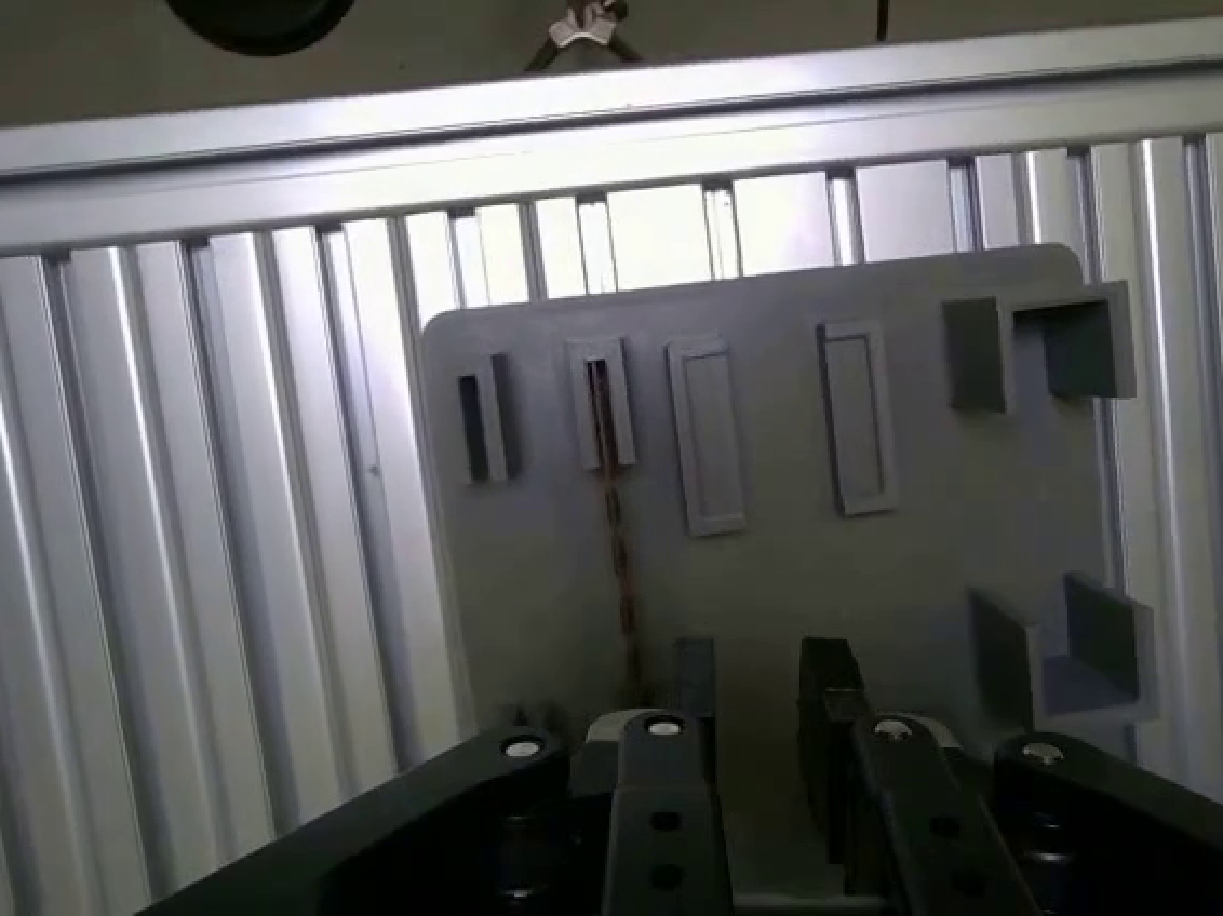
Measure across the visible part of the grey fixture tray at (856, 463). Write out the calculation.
Actual span ~ 20.7 cm
Edge pixels: (454, 591), (1101, 517)
Apparent span = sqrt((1101 - 454)**2 + (591 - 517)**2) = 651 px
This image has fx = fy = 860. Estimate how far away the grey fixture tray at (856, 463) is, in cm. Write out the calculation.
Distance from the camera = focal length * actual span / apparent span = 860 * 20.7 / 651 = 27.3 cm
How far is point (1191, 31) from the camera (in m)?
0.275
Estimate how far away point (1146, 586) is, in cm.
28.6
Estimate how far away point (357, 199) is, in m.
0.256
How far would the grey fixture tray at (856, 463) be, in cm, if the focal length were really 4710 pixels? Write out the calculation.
Distance from the camera = focal length * actual span / apparent span = 4710 * 20.7 / 651 = 149.8 cm
